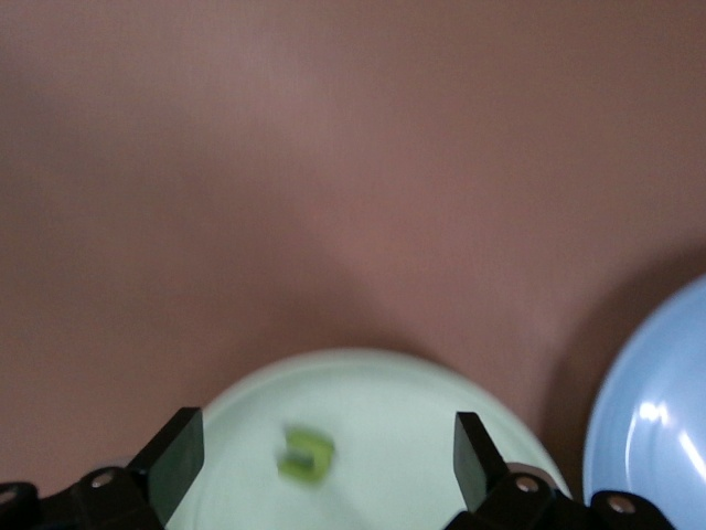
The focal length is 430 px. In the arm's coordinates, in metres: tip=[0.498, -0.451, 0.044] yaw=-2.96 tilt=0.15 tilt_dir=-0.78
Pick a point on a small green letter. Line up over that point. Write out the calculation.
Small green letter: at (307, 456)
Spot straight below the gripper: (342, 401)
Error right in the image ≈ -0.018 m
Error up in the image ≈ -0.027 m
Image right, in the arm's axes = (cos(yaw), sin(yaw)) = (cos(-2.96), sin(-2.96)) = (-0.984, -0.181)
Image up, in the arm's axes = (-sin(yaw), cos(yaw)) = (0.181, -0.984)
Move = error right · image right + error up · image up = -0.018 · (-0.984, -0.181) + (-0.027) · (0.181, -0.984) = (0.013, 0.030) m
Goal = tip + move = (0.498, -0.451) + (0.013, 0.030) = (0.511, -0.421) m
Distance to move = √(0.013² + 0.030²) = 0.033 m
Lined up to begin with (within 0.02 m)? 0.033 ≥ 0.02, so no
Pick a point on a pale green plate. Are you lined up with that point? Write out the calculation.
Pale green plate: at (385, 387)
Spot straight below the gripper: (342, 401)
Error right in the image ≈ 0.021 m
Error up in the image ≈ 0.007 m
Image right, in the arm's axes = (cos(yaw), sin(yaw)) = (cos(-2.96), sin(-2.96)) = (-0.984, -0.181)
Image up, in the arm's axes = (-sin(yaw), cos(yaw)) = (0.181, -0.984)
Move = error right · image right + error up · image up = 0.021 · (-0.984, -0.181) + 0.007 · (0.181, -0.984) = (-0.019, -0.011) m
Goal = tip + move = (0.498, -0.451) + (-0.019, -0.011) = (0.479, -0.462) m
Distance to move = √((-0.019)² + (-0.011)²) = 0.022 m
Lined up (within 0.02 m)? 0.022 ≥ 0.02, so no
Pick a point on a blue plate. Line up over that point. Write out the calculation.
Blue plate: at (662, 410)
Spot straight below the gripper: (342, 401)
Error right in the image ≈ 0.147 m
Error up in the image ≈ -0.005 m
Image right, in the arm's axes = (cos(yaw), sin(yaw)) = (cos(-2.96), sin(-2.96)) = (-0.984, -0.181)
Image up, in the arm's axes = (-sin(yaw), cos(yaw)) = (0.181, -0.984)
Move = error right · image right + error up · image up = 0.147 · (-0.984, -0.181) + (-0.005) · (0.181, -0.984) = (-0.146, -0.022) m
Goal = tip + move = (0.498, -0.451) + (-0.146, -0.022) = (0.352, -0.473) m
Distance to move = √((-0.146)² + (-0.022)²) = 0.148 m
Lined up to begin with (within 0.02 m)? 0.148 ≥ 0.02, so no
